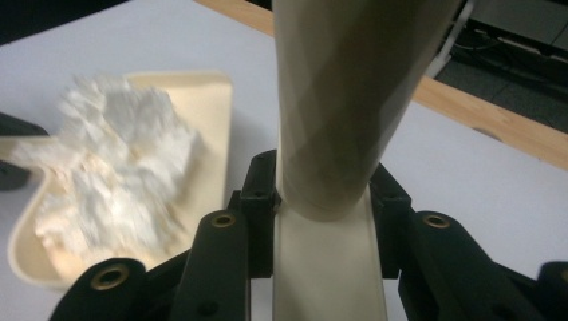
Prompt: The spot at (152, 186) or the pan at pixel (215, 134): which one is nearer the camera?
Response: spot at (152, 186)

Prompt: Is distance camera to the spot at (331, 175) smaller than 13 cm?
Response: Yes

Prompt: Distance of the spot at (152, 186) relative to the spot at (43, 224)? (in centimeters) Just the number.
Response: 6.1

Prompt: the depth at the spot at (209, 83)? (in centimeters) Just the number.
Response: 25.2

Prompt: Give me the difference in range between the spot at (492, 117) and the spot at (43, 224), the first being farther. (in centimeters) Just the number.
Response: 21.4

